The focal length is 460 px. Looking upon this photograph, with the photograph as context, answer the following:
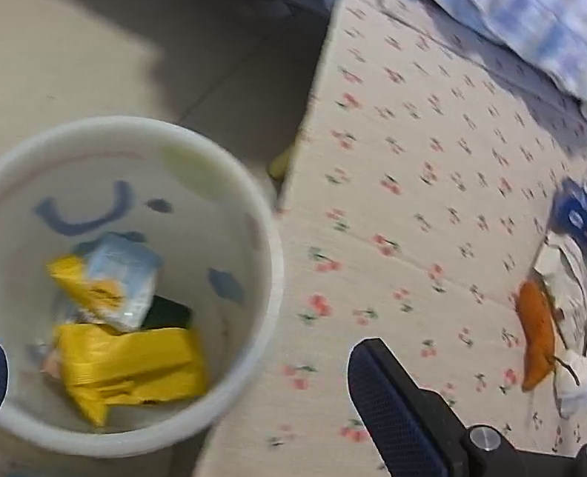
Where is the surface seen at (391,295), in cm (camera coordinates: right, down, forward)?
(6.1, 3.5, 27.3)

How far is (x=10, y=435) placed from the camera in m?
0.311

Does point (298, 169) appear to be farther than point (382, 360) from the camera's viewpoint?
Yes

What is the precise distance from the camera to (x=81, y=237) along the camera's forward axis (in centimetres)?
33.6

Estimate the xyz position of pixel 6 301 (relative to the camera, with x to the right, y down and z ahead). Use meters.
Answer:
(-0.190, 0.045, 0.260)

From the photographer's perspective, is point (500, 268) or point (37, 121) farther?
point (37, 121)

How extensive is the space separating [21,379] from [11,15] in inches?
27.95

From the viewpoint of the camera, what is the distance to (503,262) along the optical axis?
1.068ft

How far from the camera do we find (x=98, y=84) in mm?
636

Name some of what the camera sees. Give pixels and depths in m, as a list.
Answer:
- yellow wrapper (128, 365): 0.293 m
- white trash bin (17, 172): 0.237 m
- cherry-print table (402, 284): 0.279 m
- blue carton (124, 276): 0.331 m

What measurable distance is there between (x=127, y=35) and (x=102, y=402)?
646 mm

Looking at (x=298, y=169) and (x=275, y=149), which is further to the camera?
(x=275, y=149)

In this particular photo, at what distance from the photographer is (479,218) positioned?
0.334 meters

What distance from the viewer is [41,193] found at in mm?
267

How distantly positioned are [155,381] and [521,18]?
0.479 meters

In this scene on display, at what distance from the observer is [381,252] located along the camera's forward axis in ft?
0.929

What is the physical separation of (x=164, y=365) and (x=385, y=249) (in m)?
0.172

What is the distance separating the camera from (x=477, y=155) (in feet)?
1.200
